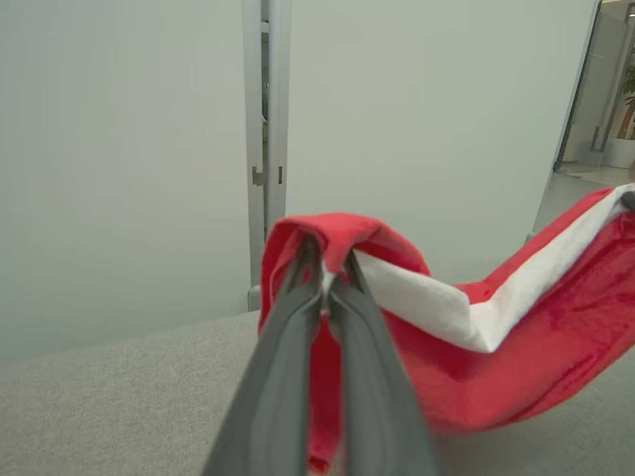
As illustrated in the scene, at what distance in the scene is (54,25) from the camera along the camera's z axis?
0.414m

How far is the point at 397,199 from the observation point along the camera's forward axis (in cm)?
80.2

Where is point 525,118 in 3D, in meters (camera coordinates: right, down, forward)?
(0.599, -0.344, 0.908)

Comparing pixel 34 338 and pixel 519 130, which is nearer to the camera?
pixel 34 338

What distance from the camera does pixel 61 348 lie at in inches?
22.37

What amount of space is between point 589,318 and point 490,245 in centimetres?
92.6

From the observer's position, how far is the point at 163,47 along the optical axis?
0.482 meters

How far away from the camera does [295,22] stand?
55.3cm

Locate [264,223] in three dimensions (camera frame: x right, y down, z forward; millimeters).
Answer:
(-109, -30, 664)

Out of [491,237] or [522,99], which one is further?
[491,237]

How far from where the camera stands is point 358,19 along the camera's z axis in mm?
601

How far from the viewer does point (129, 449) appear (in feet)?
0.773

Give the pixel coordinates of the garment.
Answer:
[526,357]

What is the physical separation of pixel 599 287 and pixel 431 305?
148 mm

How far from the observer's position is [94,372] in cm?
30.8

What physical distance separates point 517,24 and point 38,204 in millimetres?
1093

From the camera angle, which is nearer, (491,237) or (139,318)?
(139,318)

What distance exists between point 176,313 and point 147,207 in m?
0.228
